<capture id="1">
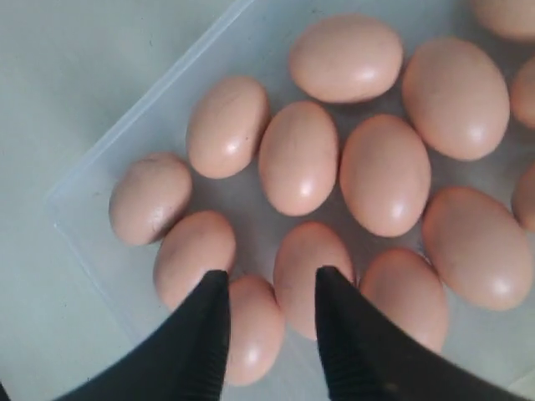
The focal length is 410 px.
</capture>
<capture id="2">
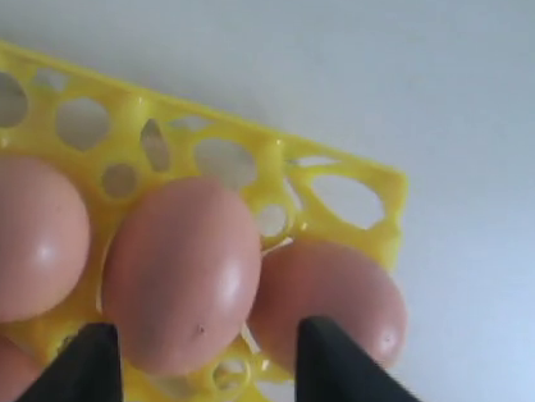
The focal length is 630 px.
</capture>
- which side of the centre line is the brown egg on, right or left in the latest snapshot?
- left
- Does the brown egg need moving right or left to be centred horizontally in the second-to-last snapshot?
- left
